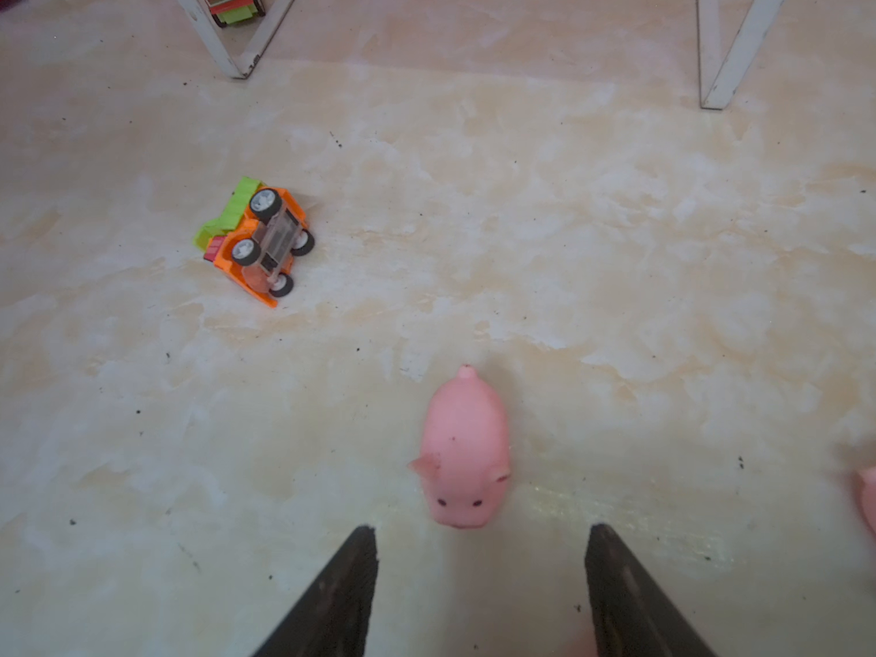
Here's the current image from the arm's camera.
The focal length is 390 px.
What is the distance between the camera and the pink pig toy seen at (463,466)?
The pink pig toy seen at (463,466) sits about 12.6 cm away.
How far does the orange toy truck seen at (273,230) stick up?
It's 3.0 cm tall.
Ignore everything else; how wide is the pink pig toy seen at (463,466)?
3.1 cm or so.
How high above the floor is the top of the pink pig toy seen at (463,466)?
It reaches 2.3 cm.
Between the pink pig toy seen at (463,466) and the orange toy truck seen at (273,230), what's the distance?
I'd say 12.5 cm.
